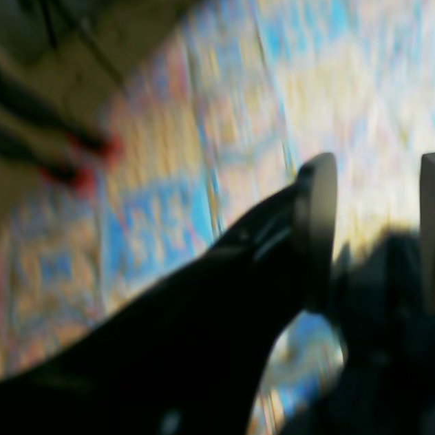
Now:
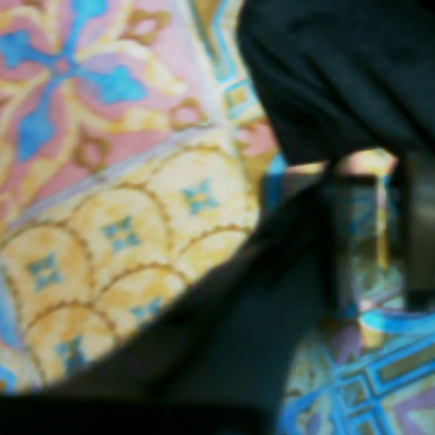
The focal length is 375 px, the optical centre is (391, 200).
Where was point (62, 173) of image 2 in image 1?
out of view
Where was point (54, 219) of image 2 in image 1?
out of view
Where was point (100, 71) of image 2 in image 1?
out of view
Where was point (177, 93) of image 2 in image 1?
out of view
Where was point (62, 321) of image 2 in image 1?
out of view
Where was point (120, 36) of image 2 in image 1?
out of view
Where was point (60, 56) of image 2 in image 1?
out of view
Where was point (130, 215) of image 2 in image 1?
out of view
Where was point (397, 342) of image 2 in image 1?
out of view
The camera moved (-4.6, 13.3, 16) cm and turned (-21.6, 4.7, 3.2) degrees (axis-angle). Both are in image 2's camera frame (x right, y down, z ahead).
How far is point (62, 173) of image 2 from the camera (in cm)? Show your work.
Match in image 1: out of view, so can't triangulate
Estimated depth: about 12.4 cm
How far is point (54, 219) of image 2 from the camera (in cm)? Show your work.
Match in image 1: out of view, so can't triangulate
Estimated depth: about 12.4 cm
